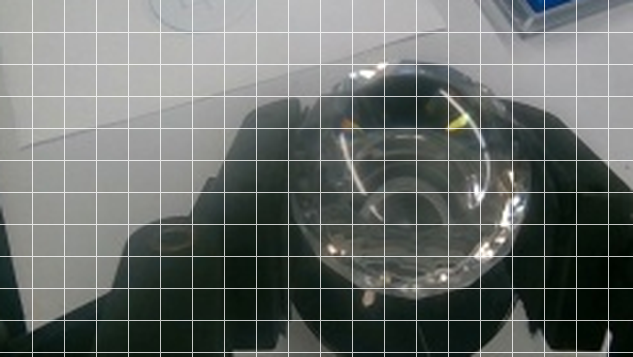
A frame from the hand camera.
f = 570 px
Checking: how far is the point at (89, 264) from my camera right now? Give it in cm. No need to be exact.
17 centimetres
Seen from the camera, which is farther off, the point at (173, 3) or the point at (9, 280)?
The point at (173, 3)
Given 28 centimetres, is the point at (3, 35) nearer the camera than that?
Yes
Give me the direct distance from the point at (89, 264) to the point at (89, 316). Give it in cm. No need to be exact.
11 centimetres
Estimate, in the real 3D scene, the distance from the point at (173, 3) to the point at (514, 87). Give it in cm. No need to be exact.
13 centimetres
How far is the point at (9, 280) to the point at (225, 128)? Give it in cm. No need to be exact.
8 centimetres
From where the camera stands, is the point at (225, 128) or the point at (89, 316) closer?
The point at (89, 316)
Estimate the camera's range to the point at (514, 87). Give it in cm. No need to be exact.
19 centimetres
